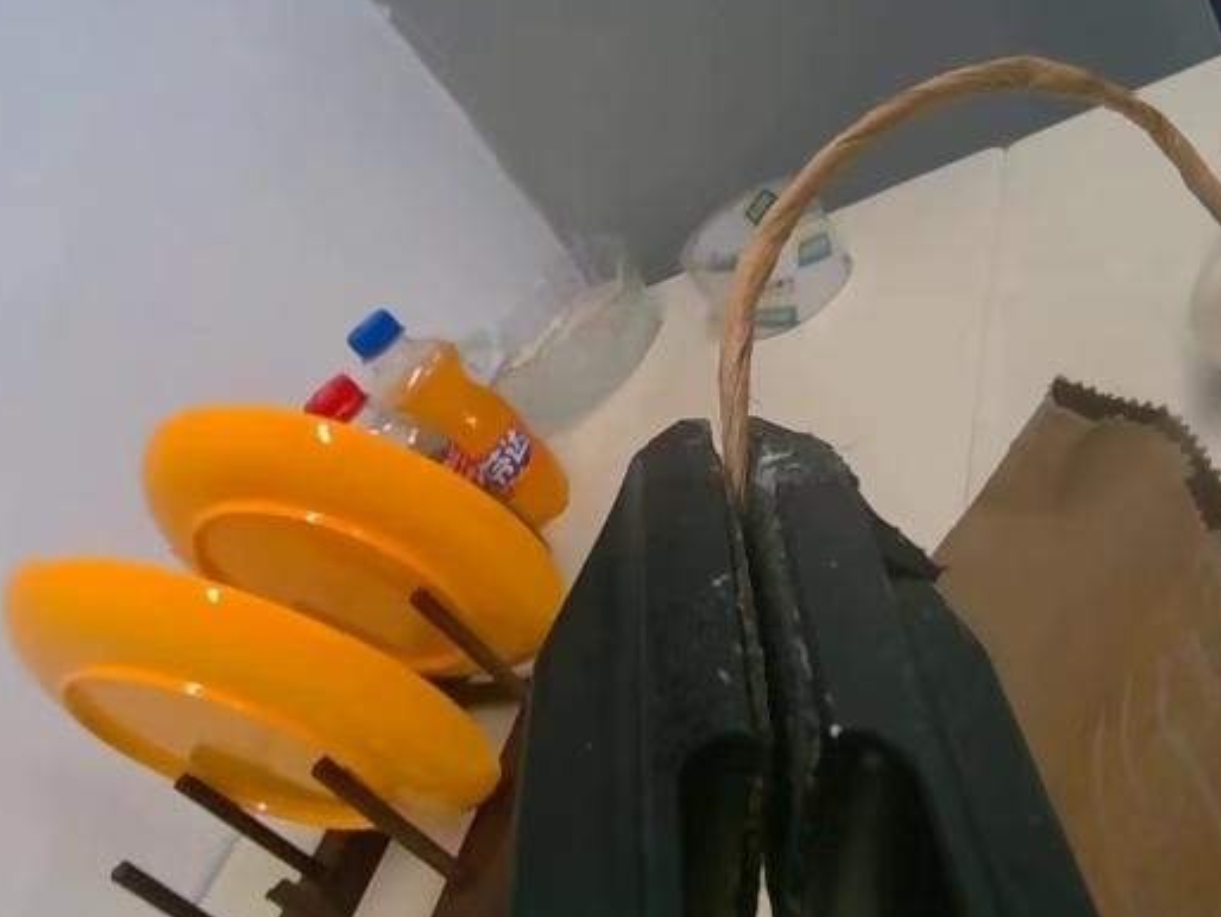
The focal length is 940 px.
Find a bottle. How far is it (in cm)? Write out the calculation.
Position in the image: (419, 376)
Edge pixels: (355, 331), (567, 491)
Size in pixels = sqrt((567 - 355)^2 + (491 - 331)^2) = 266 px
Physical size ≈ 15.7 cm
Depth = focal length * physical size / size in pixels = 940 * 15.7 / 266 = 55.5 cm
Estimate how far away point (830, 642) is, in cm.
6.2
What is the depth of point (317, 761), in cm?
32.1
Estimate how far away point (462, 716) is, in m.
0.320
